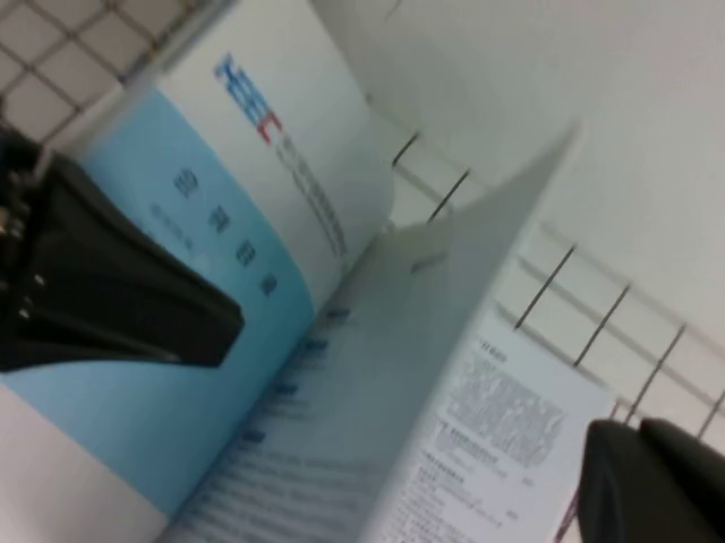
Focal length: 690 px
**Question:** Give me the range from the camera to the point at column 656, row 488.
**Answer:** About 0.091 metres.

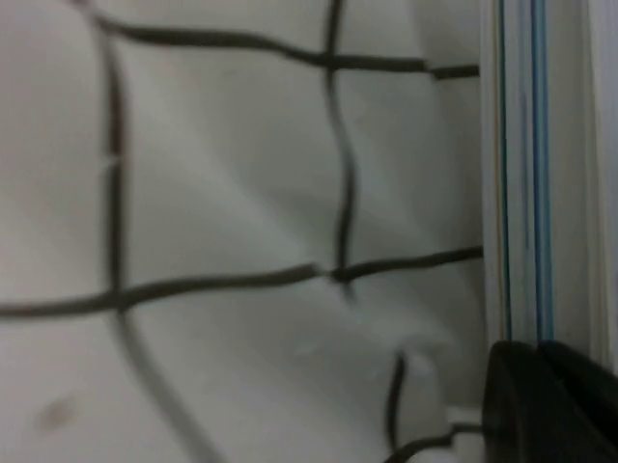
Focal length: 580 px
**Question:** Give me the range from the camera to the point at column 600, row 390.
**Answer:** About 0.091 metres.

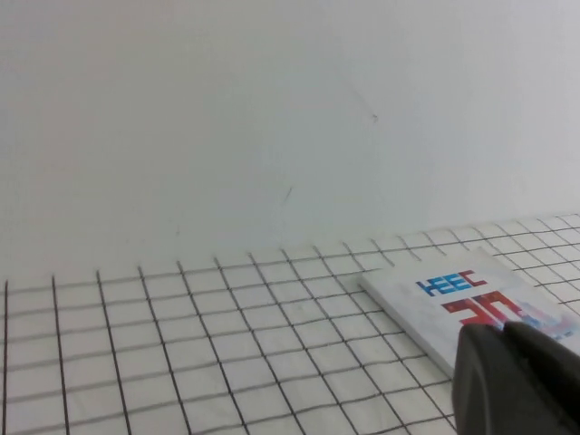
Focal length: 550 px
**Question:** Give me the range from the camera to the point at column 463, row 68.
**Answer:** About 0.708 metres.

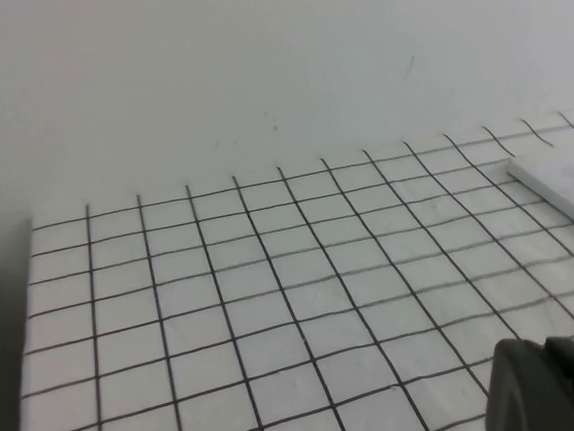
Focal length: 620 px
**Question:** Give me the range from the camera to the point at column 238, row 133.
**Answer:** About 0.624 metres.

